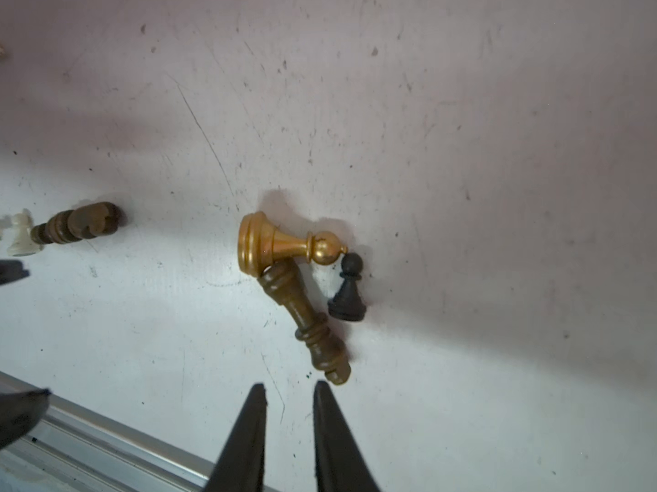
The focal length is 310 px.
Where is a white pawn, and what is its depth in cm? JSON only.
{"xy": [21, 248], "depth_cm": 18.7}
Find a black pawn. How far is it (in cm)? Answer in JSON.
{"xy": [345, 307], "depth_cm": 12.5}
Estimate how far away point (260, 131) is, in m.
0.13
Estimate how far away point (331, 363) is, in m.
0.13
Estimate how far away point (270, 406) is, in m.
0.16
